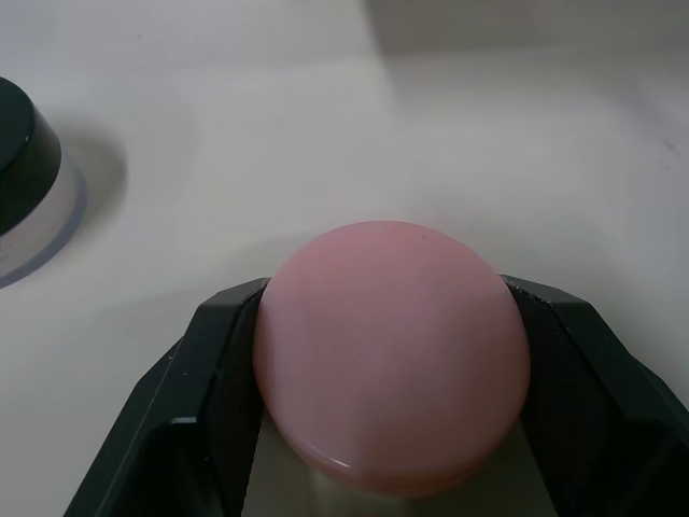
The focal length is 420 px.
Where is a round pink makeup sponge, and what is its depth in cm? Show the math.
Pixel: (391, 347)
Edges: (258, 323), (526, 390)
Size in pixels = √((526 − 258)² + (390 − 323)²) = 276 px
Physical size ≈ 5.1 cm
Depth = focal length × physical size ÷ size in pixels = 420 × 5.1 ÷ 276 = 7.8 cm
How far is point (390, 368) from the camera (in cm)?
7.5
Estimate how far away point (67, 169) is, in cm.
11.4
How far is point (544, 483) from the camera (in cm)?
7.4
